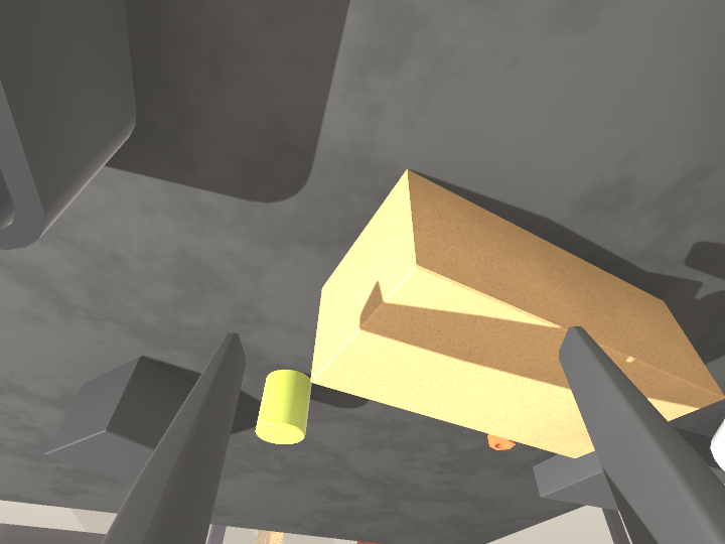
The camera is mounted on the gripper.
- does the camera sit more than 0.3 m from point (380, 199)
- No
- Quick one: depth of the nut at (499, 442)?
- About 0.358 m
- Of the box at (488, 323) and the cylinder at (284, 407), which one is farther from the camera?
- The cylinder
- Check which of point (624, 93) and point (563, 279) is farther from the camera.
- Point (563, 279)
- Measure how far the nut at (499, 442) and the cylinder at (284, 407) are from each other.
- About 0.198 m
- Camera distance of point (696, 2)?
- About 0.134 m
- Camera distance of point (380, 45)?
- About 0.145 m
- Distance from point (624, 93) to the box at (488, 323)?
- About 0.101 m
